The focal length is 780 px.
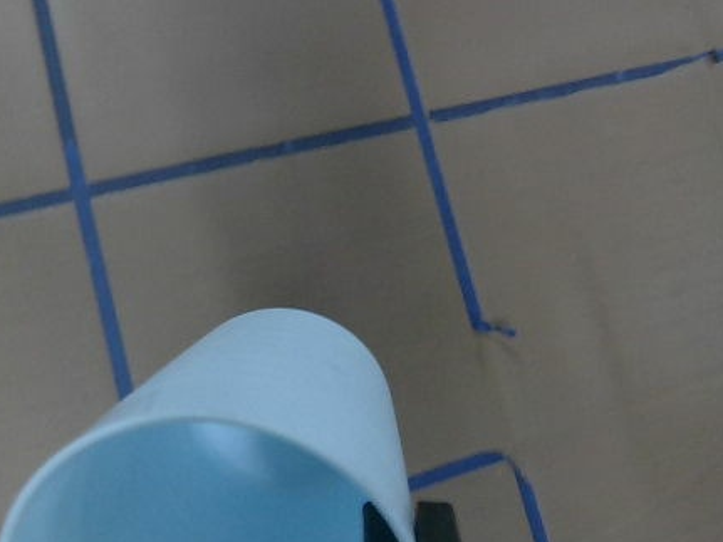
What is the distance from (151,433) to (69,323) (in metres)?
0.31

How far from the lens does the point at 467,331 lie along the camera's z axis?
1.676 feet

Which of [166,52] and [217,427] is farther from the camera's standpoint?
[166,52]

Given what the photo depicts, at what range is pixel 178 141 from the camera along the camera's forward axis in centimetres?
49.0

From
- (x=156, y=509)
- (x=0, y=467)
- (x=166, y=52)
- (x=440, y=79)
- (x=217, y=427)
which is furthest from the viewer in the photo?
(x=440, y=79)

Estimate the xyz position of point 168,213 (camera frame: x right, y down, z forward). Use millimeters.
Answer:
(-120, -36, 483)

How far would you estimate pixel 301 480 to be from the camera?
0.647 ft

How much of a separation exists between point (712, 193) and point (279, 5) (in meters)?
0.34

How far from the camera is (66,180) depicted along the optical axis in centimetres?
47.4

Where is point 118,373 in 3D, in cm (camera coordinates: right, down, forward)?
(-14.5, 6.1, 46.3)

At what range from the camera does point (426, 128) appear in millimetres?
524

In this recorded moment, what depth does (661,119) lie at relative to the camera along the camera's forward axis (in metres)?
0.56

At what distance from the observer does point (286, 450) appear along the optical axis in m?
0.20

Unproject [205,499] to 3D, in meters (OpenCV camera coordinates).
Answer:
(-0.037, 0.055, 0.186)

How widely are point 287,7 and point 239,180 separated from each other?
0.408 feet

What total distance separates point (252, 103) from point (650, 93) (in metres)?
0.29

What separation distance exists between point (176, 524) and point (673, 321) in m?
0.45

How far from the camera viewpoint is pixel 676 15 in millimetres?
577

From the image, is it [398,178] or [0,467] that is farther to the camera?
[398,178]

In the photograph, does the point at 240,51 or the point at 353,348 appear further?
the point at 240,51

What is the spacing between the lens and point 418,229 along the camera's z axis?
20.27 inches

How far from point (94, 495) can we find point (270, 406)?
5.2 cm

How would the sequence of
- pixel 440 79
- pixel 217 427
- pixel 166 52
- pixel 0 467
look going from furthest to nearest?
pixel 440 79, pixel 166 52, pixel 0 467, pixel 217 427
